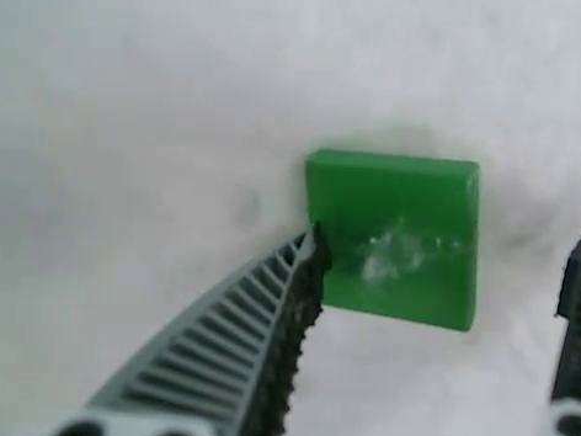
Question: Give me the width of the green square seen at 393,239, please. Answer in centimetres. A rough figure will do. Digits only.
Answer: 3

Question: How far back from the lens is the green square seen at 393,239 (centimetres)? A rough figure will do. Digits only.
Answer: 12

